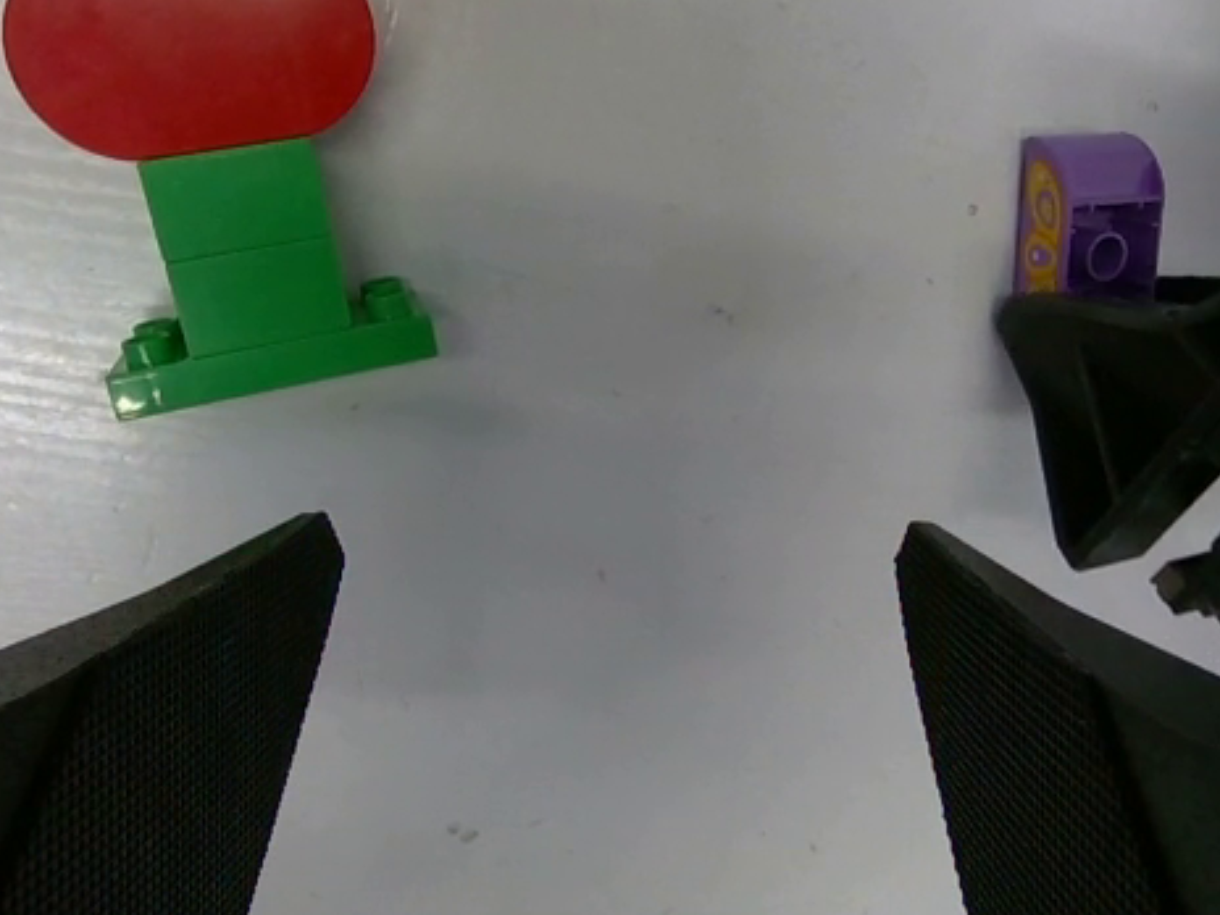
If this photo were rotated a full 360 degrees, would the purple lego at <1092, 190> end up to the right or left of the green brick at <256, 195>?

right

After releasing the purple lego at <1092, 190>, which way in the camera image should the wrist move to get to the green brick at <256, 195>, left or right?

left

